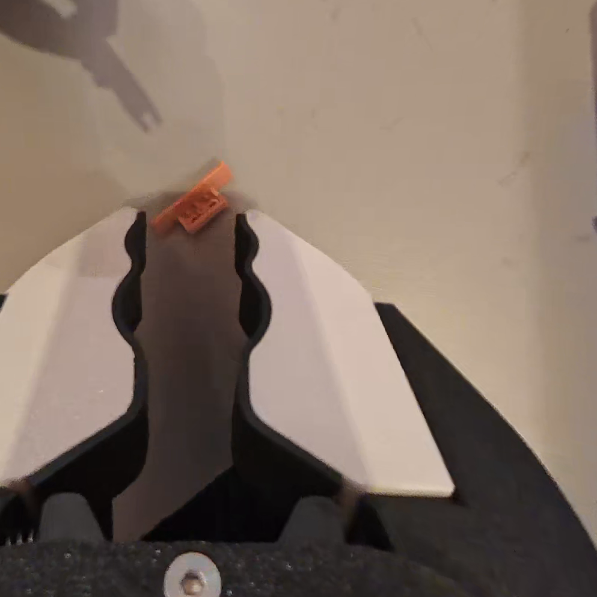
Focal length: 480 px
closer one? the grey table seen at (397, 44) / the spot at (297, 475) spot at (297, 475)
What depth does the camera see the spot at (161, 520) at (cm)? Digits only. 15.6
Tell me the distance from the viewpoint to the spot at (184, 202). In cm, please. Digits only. 15.4
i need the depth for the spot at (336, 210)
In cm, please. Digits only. 16.3
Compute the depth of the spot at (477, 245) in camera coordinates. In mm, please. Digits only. 165
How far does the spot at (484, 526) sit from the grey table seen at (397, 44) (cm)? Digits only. 14.9
